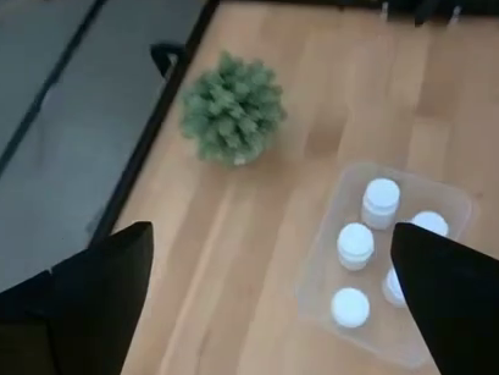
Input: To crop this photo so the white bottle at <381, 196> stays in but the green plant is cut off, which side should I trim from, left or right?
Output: left
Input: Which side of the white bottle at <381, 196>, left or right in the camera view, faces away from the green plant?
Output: right
